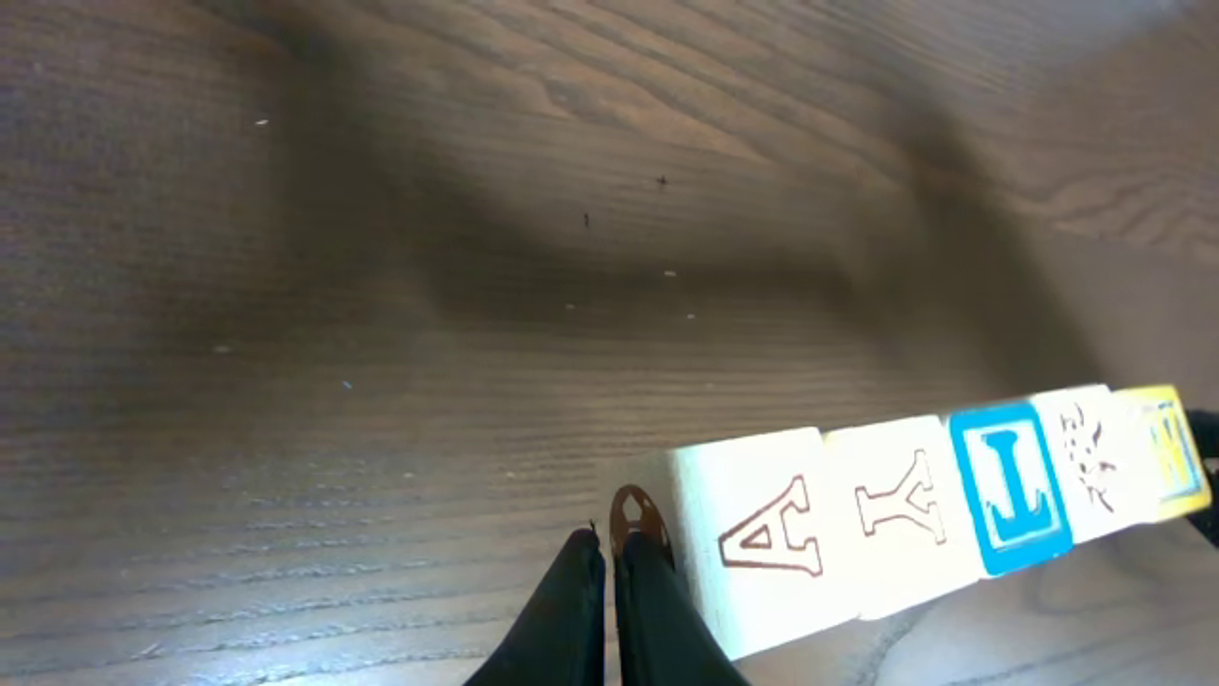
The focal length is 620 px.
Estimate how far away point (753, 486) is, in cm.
9.7
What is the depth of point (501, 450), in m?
0.194
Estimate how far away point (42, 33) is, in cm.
14.7
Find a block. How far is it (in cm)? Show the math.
Pixel: (899, 492)
Endpoints: (883, 424), (923, 601)
Size in pixels = sqrt((923 - 883)^2 + (601 - 424)^2) = 181 px
Real size: about 3.1 cm
Distance from the camera = focal length * real size / size in pixels = 620 * 3.1 / 181 = 10.6 cm
